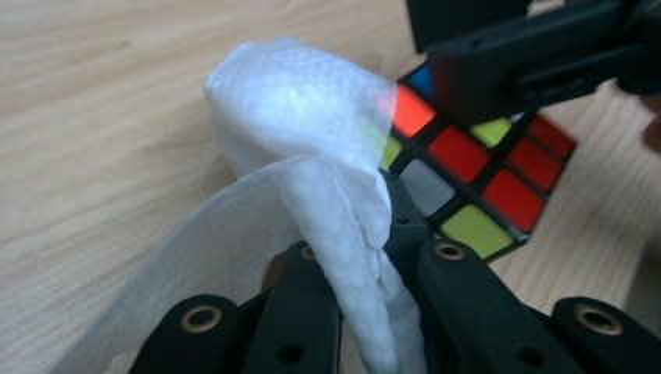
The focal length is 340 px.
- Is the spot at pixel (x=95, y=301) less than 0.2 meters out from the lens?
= Yes
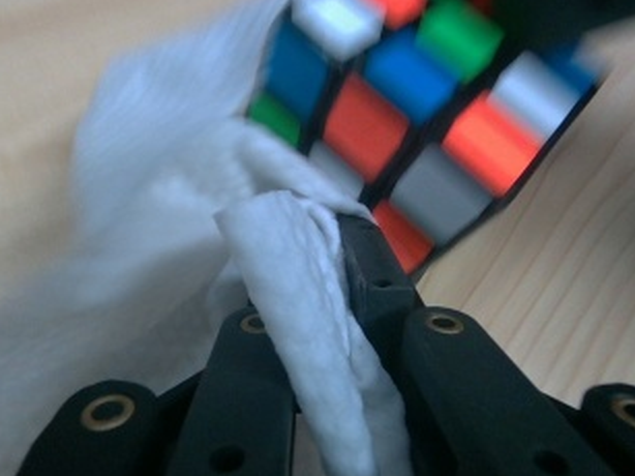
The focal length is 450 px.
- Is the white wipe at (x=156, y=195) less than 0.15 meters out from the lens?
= Yes
